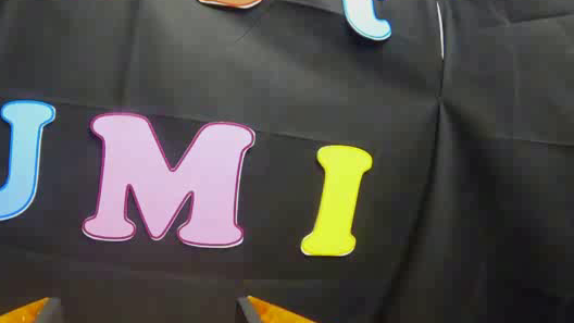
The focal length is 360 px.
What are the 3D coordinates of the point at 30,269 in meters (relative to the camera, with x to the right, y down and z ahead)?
(-0.546, 0.287, 0.607)

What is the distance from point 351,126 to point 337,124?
4.1cm

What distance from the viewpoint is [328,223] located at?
86.5cm

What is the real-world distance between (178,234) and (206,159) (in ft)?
0.644

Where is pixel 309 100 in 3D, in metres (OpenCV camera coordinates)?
(0.058, -0.162, 0.841)

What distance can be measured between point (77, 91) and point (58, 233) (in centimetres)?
36.3

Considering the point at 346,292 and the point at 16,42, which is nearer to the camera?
the point at 16,42

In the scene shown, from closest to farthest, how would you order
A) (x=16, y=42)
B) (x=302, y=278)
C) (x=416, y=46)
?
(x=16, y=42), (x=302, y=278), (x=416, y=46)

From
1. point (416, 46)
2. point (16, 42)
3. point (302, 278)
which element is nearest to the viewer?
point (16, 42)

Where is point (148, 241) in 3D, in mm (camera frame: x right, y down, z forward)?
(-289, 202, 705)

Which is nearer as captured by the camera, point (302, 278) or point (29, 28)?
point (29, 28)

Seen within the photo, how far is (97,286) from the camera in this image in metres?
0.662

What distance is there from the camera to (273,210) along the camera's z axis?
80.8 cm

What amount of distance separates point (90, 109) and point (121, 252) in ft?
1.207

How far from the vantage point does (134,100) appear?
2.278 feet

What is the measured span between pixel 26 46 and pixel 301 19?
2.199 ft

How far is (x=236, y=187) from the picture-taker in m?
0.774

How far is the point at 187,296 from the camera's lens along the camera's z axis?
2.419ft

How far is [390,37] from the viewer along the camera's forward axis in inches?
36.86

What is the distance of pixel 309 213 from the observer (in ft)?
2.764

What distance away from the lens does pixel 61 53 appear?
2.085 feet

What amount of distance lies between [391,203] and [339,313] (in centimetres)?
35.6

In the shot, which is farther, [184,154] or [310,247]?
[310,247]
